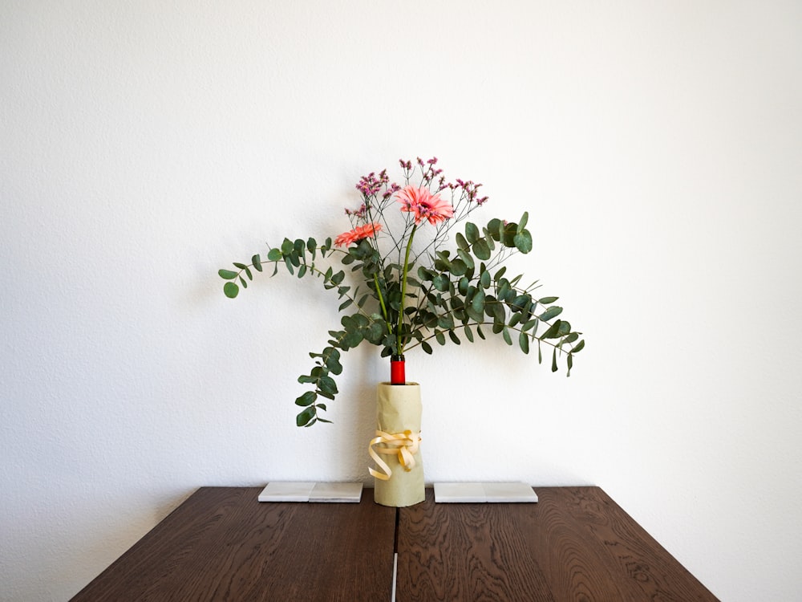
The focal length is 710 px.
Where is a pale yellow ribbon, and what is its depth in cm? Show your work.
Position in the image: (394, 448)
Endpoints: (367, 469), (419, 434)
Apparent size = √((419 − 367)² + (469 − 434)²) = 63 px
True size ≈ 11.9 cm
Depth = focal length × true size ÷ apparent size = 710 × 11.9 ÷ 63 = 134.1 cm
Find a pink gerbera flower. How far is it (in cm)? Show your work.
Position in the image: (424, 205)
Endpoints: (398, 193), (453, 216)
Apparent size = √((453 − 398)² + (216 − 193)²) = 60 px
True size ≈ 11.2 cm
Depth = focal length × true size ÷ apparent size = 710 × 11.2 ÷ 60 = 132.5 cm
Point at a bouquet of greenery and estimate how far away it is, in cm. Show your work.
Position in the image: (418, 277)
Endpoints: (219, 274), (556, 299)
Apparent size = √((556 − 219)² + (299 − 274)²) = 338 px
True size ≈ 67.2 cm
Depth = focal length × true size ÷ apparent size = 710 × 67.2 ÷ 338 = 141.2 cm
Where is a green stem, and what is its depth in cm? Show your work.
Position in the image: (403, 293)
Endpoints: (398, 354), (416, 224)
Apparent size = √((416 − 398)² + (354 − 224)²) = 131 px
True size ≈ 25.8 cm
Depth = focal length × true size ÷ apparent size = 710 × 25.8 ÷ 131 = 139.8 cm
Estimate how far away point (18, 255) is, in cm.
153.6
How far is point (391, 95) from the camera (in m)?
1.513
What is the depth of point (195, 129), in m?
1.519
